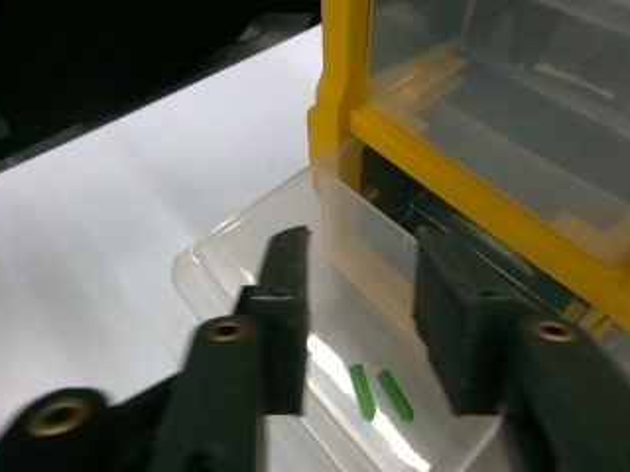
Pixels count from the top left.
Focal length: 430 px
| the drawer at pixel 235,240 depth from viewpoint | 17.5 cm |
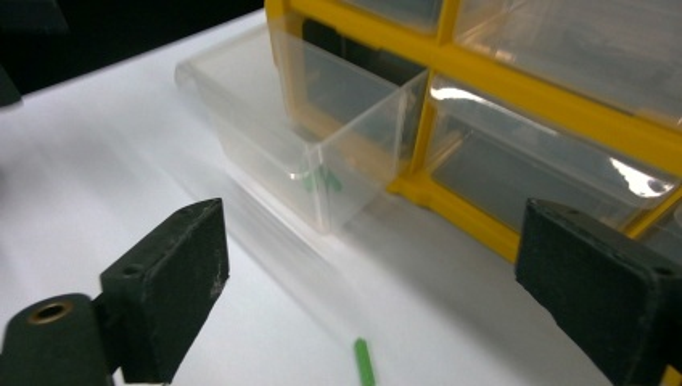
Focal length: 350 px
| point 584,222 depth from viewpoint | 7.9 cm |
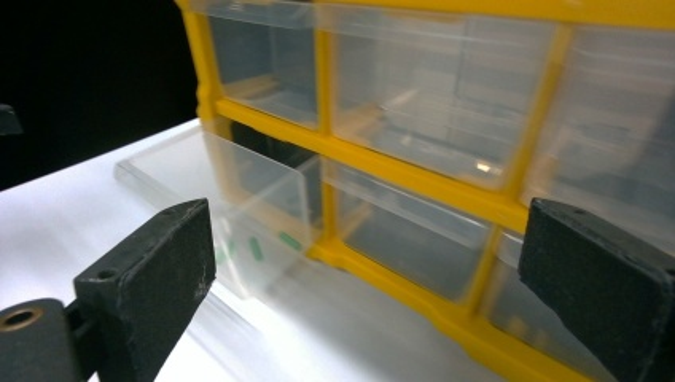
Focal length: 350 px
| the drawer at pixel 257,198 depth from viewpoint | 20.8 cm |
